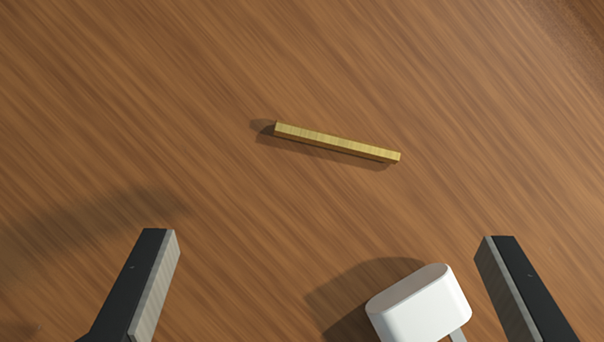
The distance from the gripper fingertips to the charger is what?

Approximately 7.3 cm.

The distance from the gripper fingertips to the driver bit is what?

Approximately 6.6 cm.

The distance from the gripper fingertips to pixel (x=47, y=179) is what?

Approximately 13.0 cm.

